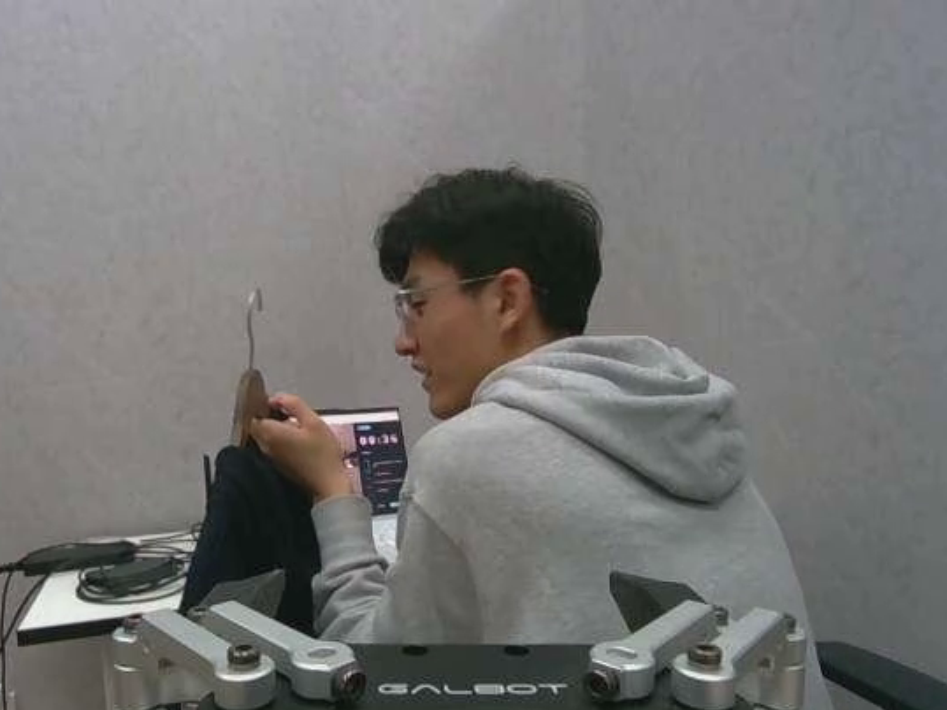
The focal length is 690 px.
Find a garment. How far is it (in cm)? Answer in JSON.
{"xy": [592, 457], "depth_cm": 55.8}
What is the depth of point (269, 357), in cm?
156.8
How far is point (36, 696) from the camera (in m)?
1.456
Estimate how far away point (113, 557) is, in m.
1.240
